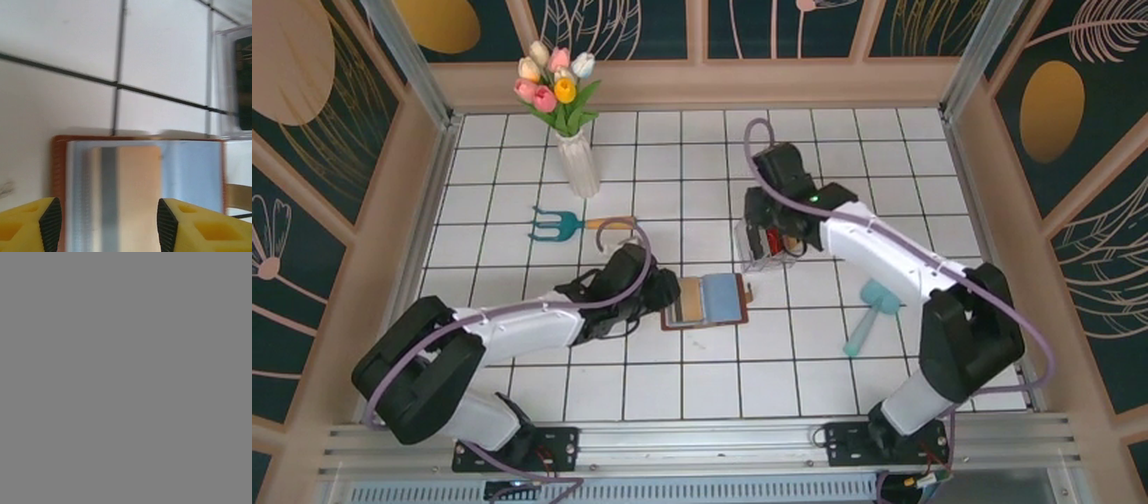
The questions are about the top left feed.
Quick one: depth of the tan credit card at (138,199)? I need it in centimetres. Round it. Say it as you would aloud.
=> fourteen centimetres
Kindly provide the distance between the tan credit card at (138,199) and point (198,161). I need it in centimetres. Round it. Say it as you would aloud.
=> seven centimetres
camera to point (250,8) distance pls
I need it in centimetres. Round it. Say it as you would aloud.
=> twenty-seven centimetres
Which sits further from the lens, point (42,228) or point (100,162)?
=> point (100,162)
Where along the depth axis is point (94,190), counting from the camera? I need it in centimetres. Round it. Say it as you would aloud.
=> thirteen centimetres
Which would the camera see as farther away: point (221,235) or point (198,161)?
=> point (198,161)
Check whether the distance from the camera to point (95,130) is below 6 centimetres. Write 1 for yes and 0 for no.
=> 0
What's the 3D distance point (95,130) to point (250,8)? I need it in centimetres. Round it. Say it as you would aloud.
=> twenty-five centimetres
